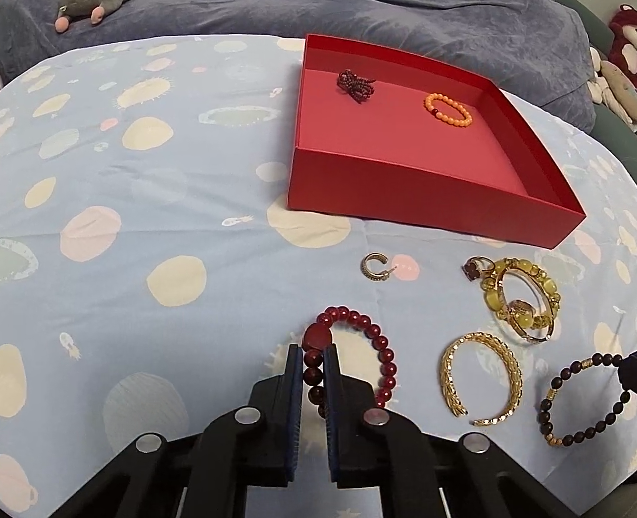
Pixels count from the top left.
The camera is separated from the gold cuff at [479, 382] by 166 millimeters.
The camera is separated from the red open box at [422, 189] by 192 millimeters.
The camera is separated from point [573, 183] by 329 millimeters.
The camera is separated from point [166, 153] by 227 millimeters.
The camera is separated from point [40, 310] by 143 millimeters.
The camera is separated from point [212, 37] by 389 millimeters.
